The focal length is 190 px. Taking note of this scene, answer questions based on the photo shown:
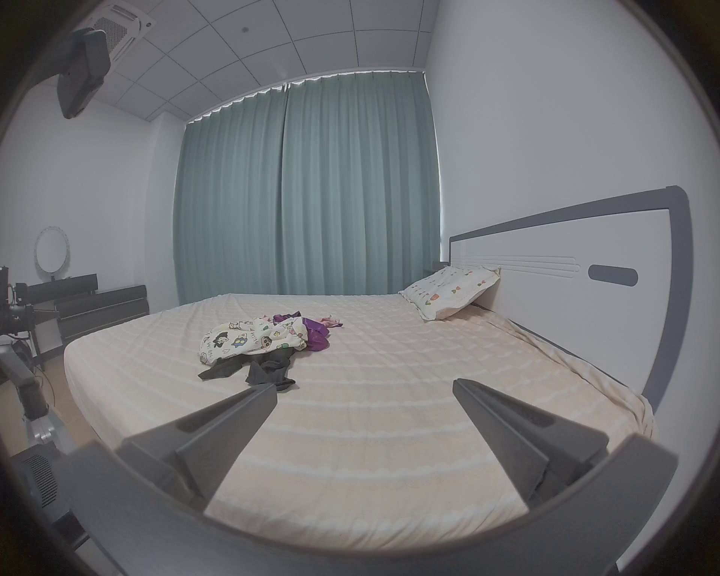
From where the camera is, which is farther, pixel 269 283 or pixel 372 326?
pixel 269 283

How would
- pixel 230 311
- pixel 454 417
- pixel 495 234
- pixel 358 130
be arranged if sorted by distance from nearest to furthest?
pixel 454 417
pixel 495 234
pixel 230 311
pixel 358 130

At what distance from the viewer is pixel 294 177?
175.3 cm

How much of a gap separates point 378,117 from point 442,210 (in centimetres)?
118.1

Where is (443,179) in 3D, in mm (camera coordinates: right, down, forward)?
(766, -991, 1551)

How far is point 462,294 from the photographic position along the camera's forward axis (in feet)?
2.75

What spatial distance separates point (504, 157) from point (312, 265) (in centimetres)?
170.5

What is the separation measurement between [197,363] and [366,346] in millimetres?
543

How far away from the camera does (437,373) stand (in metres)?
0.45

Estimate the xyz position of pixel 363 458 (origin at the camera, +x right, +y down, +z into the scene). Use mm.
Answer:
(6, 256, 235)

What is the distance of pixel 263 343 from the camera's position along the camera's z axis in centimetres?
52.9

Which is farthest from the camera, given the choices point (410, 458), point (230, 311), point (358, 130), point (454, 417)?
point (358, 130)

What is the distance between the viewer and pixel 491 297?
858mm

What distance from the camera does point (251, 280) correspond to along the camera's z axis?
76.38 inches

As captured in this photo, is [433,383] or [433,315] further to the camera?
[433,315]

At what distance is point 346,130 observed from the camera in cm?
164.4

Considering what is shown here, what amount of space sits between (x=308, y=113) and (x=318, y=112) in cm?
12.3

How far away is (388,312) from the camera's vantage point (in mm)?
999

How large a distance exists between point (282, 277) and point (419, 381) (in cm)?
179.6

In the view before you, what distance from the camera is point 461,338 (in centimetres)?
64.5

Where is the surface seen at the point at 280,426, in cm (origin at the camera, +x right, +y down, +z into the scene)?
(-14.3, 25.1, 29.3)

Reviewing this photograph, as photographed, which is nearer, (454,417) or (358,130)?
(454,417)

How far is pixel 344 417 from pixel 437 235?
5.898ft
